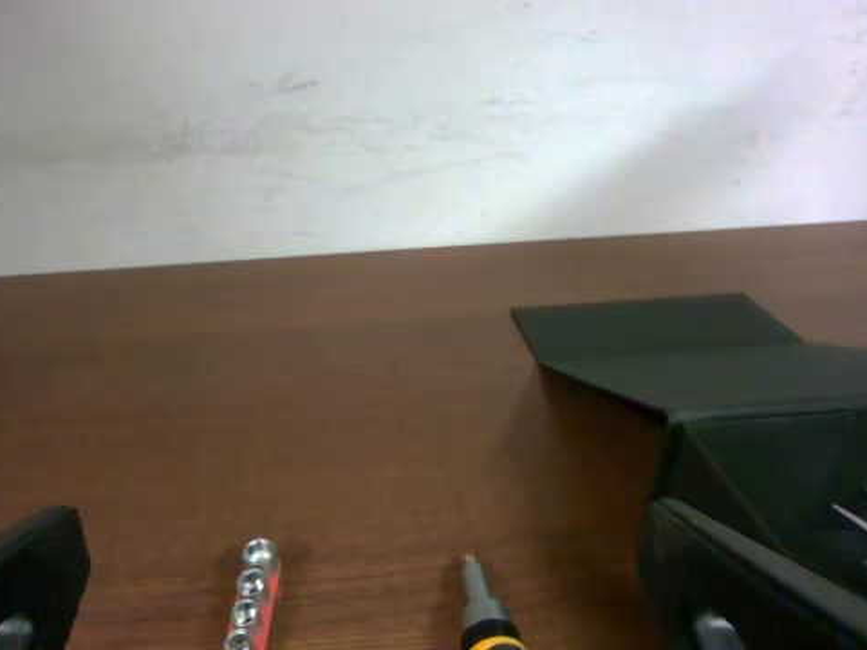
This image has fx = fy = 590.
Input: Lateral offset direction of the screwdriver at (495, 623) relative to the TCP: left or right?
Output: Right for the screwdriver at (495, 623).
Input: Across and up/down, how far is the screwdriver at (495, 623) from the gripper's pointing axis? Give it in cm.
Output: It's 5.2 cm to the right and 13.9 cm down in the gripper's frame.
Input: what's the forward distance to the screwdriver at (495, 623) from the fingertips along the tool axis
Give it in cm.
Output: 8.8 cm ahead.
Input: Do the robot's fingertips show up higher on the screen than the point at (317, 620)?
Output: Yes.
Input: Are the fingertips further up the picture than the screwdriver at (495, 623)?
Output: Yes.
